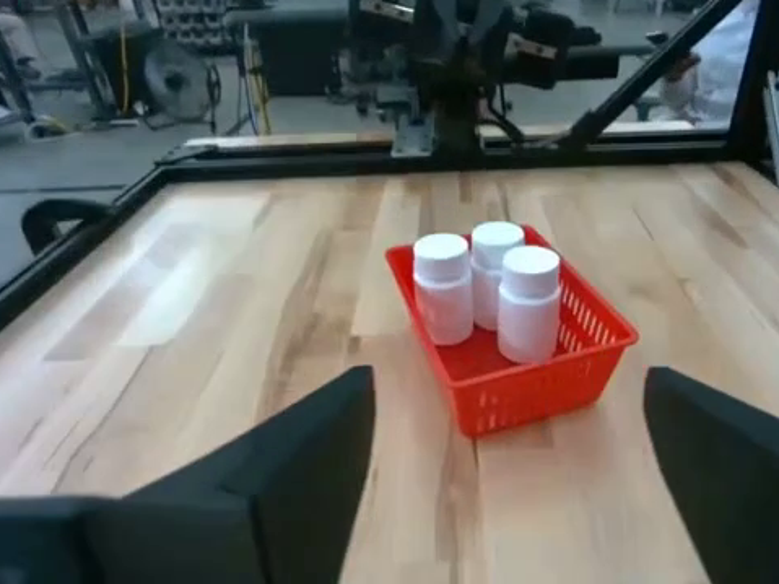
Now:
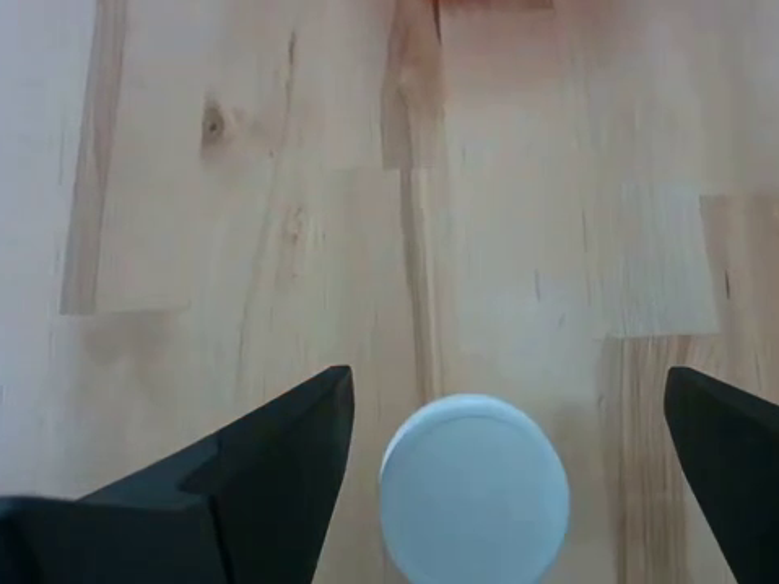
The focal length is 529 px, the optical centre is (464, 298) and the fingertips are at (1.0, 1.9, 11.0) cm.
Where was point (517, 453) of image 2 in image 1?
out of view
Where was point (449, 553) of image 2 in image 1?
out of view
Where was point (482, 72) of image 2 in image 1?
[509, 490]
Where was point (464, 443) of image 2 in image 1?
out of view
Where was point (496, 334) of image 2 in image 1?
out of view
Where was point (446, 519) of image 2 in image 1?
out of view
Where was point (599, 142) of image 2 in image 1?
[600, 542]
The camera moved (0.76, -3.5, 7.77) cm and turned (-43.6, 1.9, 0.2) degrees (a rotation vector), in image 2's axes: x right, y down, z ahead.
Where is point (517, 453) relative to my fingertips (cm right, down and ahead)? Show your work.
Match in image 1: out of view, so can't triangulate
Depth ≈ 11.0 cm
Right of the camera = (x - centre x) · depth / focal length = (517 - 464) · 11.0 / 529 = 1.1 cm
Down from the camera = (y - centre y) · depth / focal length = (453 - 298) · 11.0 / 529 = 3.2 cm
Offset = (right, down, depth) - fingertips = (1.1, 3.2, 11.0) - (1.0, 1.9, 11.0) = (0.1, 1.3, 0.0) cm
Is that point where the fingertips would close? maybe
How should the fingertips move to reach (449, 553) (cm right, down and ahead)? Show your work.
Match in image 1: out of view, so can't triangulate
Depth ≈ 10.9 cm
Right of the camera = (x - centre x) · depth / focal length = (449 - 464) · 10.9 / 529 = -0.3 cm
Down from the camera = (y - centre y) · depth / focal length = (553 - 298) · 10.9 / 529 = 5.3 cm
Offset = (right, down, depth) - fingertips = (-0.3, 5.3, 10.9) - (1.0, 1.9, 11.0) = (-1.3, 3.4, -0.1) cm
Is that point where the fingertips would close? no
